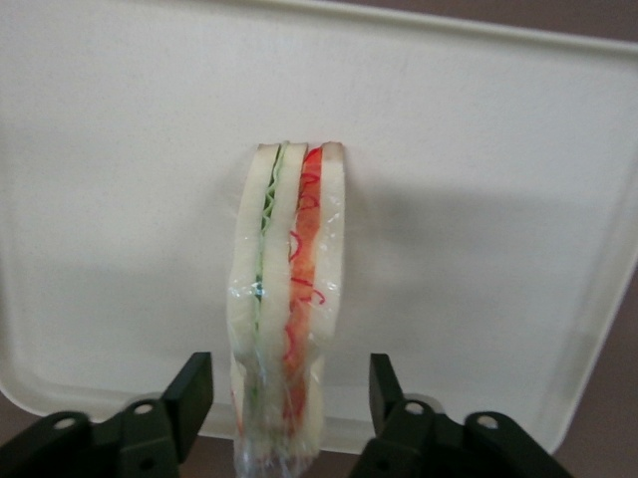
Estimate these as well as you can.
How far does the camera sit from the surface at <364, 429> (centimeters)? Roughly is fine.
27 centimeters or so.
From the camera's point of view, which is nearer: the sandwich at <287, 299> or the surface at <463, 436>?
The surface at <463, 436> is closest.
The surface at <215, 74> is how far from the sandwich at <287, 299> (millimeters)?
That's roughly 127 millimeters.
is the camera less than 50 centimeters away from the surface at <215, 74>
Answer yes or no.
yes
